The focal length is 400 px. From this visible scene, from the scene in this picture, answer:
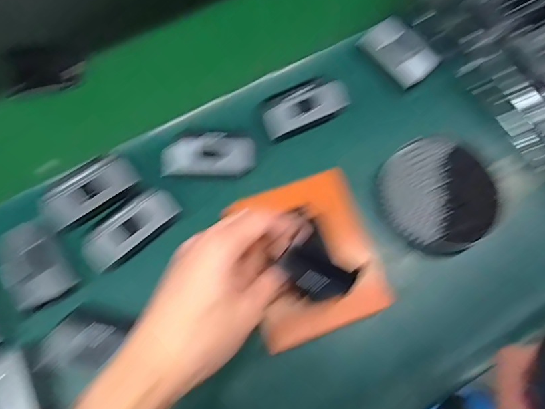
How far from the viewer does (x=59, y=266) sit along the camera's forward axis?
0.369 metres

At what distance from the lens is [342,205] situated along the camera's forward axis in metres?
0.373

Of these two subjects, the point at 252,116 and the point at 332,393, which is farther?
the point at 252,116

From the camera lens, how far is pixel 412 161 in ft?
1.316

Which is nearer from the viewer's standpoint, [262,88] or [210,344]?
[210,344]

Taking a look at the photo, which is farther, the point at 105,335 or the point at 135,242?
the point at 135,242

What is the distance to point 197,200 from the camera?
42.5 cm

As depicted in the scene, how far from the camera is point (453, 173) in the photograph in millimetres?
395

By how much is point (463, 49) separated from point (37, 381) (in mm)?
510

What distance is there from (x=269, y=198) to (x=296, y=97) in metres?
0.111

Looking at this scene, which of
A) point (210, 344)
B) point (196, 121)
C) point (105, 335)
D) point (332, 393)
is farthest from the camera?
point (196, 121)

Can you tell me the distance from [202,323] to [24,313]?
0.685 ft

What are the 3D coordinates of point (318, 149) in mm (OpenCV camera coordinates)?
(53, -63, 463)

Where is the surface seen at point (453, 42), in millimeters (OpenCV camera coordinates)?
(193, -173, 427)

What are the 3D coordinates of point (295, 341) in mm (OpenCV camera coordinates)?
(19, 116, 337)

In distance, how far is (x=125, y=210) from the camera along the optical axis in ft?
1.222

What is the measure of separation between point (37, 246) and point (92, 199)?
62 mm

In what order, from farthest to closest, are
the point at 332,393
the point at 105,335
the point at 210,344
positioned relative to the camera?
1. the point at 332,393
2. the point at 105,335
3. the point at 210,344

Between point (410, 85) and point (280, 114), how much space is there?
14.6cm

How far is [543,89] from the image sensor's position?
1.223 ft

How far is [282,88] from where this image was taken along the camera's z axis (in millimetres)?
430

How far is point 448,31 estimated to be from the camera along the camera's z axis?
42.8 cm

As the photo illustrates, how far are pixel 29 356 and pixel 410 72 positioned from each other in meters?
0.451
